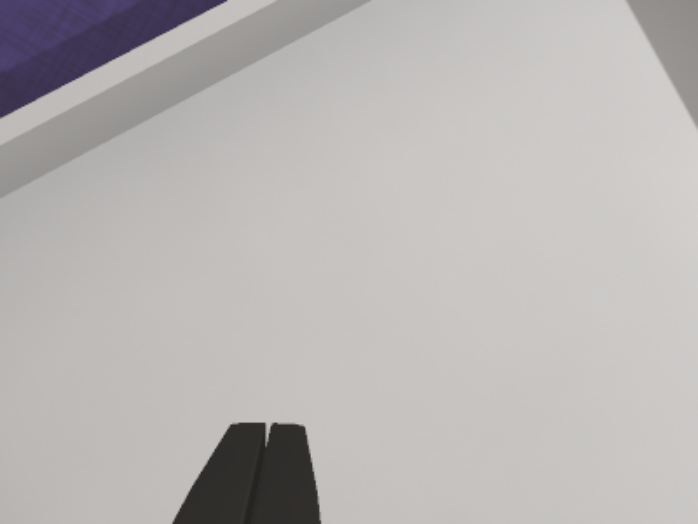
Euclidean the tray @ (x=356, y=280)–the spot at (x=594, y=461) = 7 centimetres
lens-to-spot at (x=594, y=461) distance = 15 centimetres
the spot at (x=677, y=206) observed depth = 16 centimetres
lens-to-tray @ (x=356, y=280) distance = 15 centimetres
